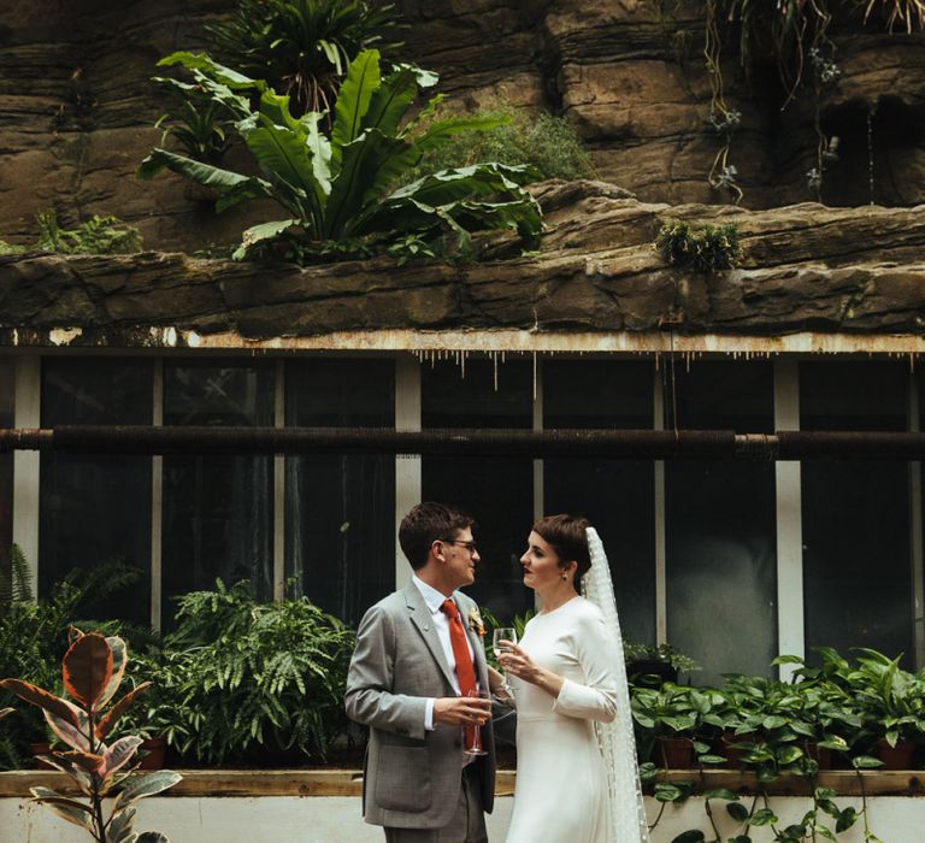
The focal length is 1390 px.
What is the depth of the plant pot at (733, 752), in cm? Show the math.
Endpoints: (732, 732), (732, 769)
Physical size ≈ 19.9 cm
Apparent size = 769 − 732 = 37 px
Distance from the camera = focal length × physical size / apparent size = 1390 × 19.9 / 37 = 747.6 cm
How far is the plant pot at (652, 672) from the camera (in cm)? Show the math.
Endpoints: (627, 672), (677, 672)
Physical size ≈ 30.9 cm
Apparent size = 677 − 627 = 50 px
Distance from the camera = focal length × physical size / apparent size = 1390 × 30.9 / 50 = 859.0 cm
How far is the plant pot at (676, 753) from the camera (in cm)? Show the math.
Endpoints: (661, 754), (693, 754)
Physical size ≈ 17.8 cm
Apparent size = 693 − 661 = 32 px
Distance from the camera = focal length × physical size / apparent size = 1390 × 17.8 / 32 = 773.2 cm
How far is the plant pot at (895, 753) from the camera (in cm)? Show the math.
Endpoints: (878, 755), (914, 755)
Physical size ≈ 19.3 cm
Apparent size = 914 − 878 = 36 px
Distance from the camera = focal length × physical size / apparent size = 1390 × 19.3 / 36 = 745.2 cm
